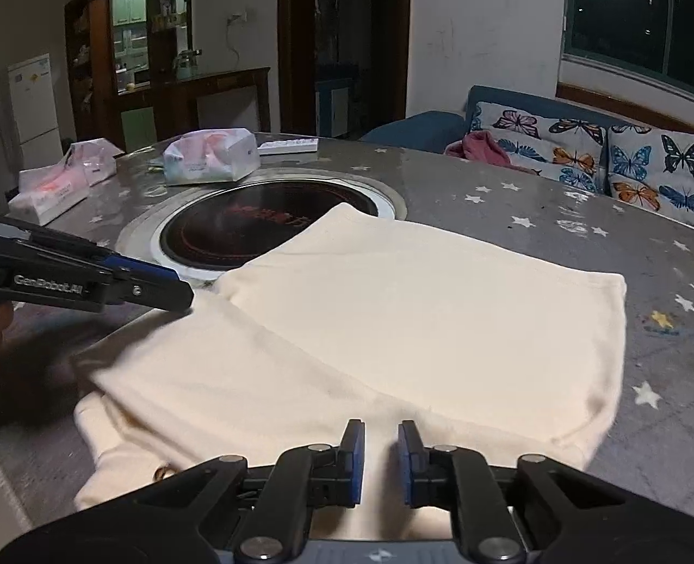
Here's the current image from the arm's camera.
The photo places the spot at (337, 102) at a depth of 3254 millimeters.
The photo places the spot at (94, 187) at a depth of 597 millimeters.
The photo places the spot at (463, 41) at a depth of 1728 millimeters.
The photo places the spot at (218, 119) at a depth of 2631 millimeters.
